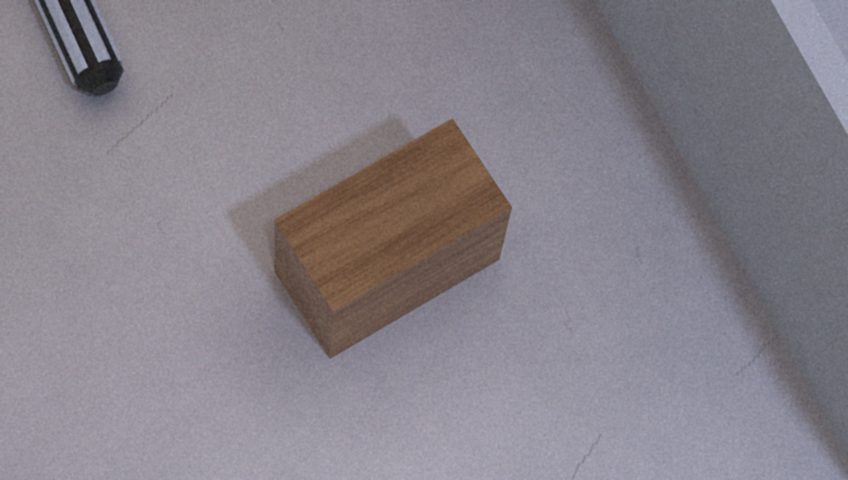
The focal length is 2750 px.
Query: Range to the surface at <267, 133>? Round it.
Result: 74 cm
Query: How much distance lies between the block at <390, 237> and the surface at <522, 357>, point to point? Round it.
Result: 6 cm
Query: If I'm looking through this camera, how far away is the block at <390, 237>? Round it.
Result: 68 cm
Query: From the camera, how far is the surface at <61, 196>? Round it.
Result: 73 cm
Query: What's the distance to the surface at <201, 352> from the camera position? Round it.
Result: 72 cm
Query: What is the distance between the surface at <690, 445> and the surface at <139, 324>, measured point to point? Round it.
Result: 15 cm
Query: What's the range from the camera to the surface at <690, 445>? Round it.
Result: 71 cm
